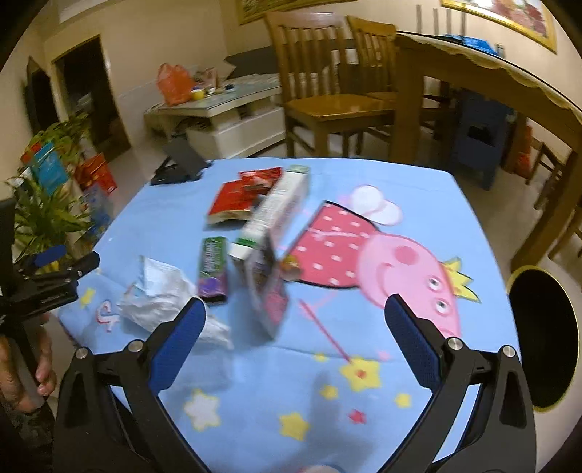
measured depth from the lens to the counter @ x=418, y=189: 308 mm
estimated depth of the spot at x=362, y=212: 279 mm
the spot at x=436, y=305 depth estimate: 181 mm
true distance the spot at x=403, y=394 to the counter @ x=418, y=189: 289 mm
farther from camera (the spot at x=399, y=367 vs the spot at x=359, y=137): The spot at x=359, y=137
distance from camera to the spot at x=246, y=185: 272 mm
